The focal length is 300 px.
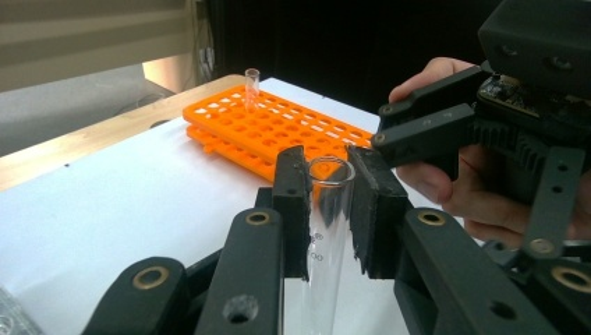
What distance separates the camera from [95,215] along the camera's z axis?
297 millimetres

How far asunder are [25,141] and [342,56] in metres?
1.535

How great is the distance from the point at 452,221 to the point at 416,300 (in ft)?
0.069

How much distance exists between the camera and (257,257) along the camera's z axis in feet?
0.202

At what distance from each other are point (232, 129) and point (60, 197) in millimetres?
191

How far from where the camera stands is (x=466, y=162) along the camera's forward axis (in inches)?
7.08

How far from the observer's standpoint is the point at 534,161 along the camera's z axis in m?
0.118

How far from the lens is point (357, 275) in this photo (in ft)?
0.897

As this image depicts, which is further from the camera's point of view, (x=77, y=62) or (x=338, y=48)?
(x=77, y=62)

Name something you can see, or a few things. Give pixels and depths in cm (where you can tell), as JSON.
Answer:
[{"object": "orange rack", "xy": [279, 133], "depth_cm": 36.3}, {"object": "clear glass test tube", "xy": [328, 210]}]

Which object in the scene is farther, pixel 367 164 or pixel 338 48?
pixel 338 48

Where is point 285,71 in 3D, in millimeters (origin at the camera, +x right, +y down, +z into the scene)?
(-47, -439, 1387)

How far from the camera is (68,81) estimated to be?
199.4cm

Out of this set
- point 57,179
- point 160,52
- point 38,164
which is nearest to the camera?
point 57,179

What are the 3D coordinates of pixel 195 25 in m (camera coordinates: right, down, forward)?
(-0.538, -0.766, 1.626)

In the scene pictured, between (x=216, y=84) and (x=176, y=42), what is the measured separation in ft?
4.066

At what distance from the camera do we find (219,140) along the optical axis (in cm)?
38.4

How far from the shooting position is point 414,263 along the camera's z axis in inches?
2.93
